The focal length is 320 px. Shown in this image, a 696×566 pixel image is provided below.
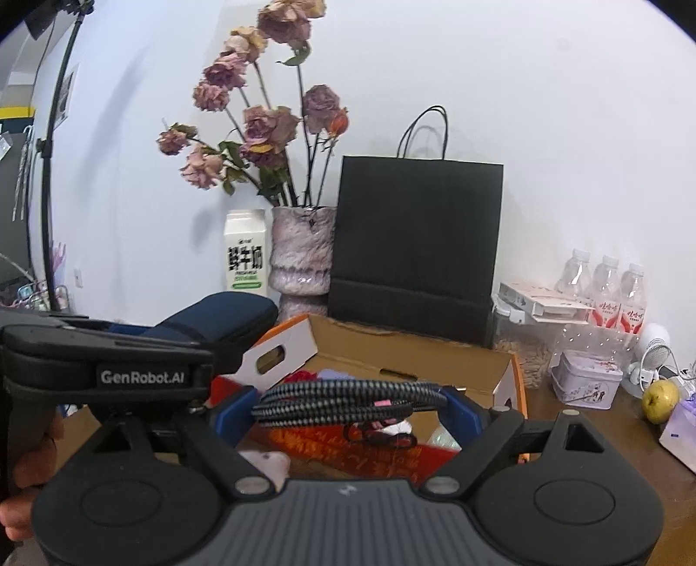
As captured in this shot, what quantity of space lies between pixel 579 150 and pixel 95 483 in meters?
0.653

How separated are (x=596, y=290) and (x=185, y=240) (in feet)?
3.091

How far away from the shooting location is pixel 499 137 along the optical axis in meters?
0.452

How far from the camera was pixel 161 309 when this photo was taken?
0.887 m

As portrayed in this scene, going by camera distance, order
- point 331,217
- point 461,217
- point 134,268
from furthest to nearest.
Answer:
point 134,268
point 331,217
point 461,217

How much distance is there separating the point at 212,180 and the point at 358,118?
291 millimetres

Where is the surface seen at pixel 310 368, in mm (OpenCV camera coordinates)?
(-59, 82, 487)

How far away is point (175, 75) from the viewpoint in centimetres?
64.5

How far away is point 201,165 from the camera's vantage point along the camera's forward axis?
415 millimetres

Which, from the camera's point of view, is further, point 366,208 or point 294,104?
point 294,104

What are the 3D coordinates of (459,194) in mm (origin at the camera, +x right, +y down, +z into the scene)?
(152, -165, 409)

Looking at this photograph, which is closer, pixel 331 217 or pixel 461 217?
pixel 461 217

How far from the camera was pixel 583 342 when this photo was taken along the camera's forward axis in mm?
435

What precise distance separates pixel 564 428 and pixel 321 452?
25.0cm

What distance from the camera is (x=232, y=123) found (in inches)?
24.73

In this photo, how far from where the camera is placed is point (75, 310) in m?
1.219

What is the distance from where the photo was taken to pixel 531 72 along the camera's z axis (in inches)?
15.09

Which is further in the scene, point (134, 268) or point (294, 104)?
point (134, 268)

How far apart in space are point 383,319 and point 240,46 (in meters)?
0.495

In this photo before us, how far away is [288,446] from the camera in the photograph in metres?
0.301

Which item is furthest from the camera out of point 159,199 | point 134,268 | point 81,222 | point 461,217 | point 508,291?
point 81,222

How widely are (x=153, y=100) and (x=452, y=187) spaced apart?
935 millimetres

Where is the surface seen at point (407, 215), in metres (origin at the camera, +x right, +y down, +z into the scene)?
(0.085, -0.143, 0.451)
